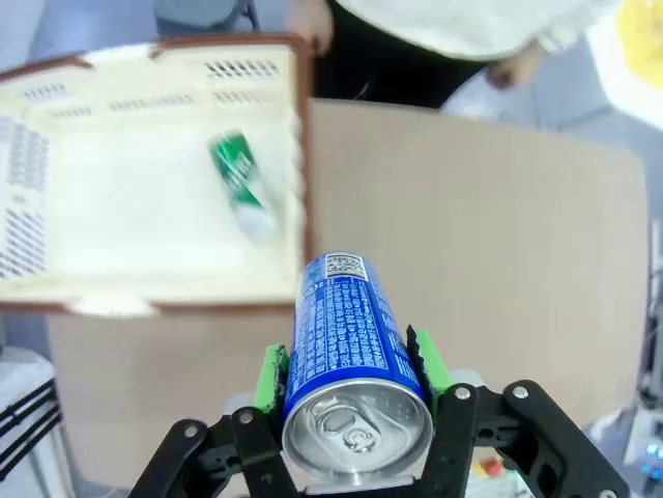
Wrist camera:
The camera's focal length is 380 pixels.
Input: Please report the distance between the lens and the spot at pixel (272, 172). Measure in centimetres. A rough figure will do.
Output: approx. 51 centimetres
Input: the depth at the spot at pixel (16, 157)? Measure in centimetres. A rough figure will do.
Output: approx. 35 centimetres
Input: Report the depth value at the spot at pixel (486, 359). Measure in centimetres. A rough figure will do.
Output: approx. 58 centimetres
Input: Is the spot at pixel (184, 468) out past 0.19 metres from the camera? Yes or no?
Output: no
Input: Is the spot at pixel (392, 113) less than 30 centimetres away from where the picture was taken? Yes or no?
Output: no
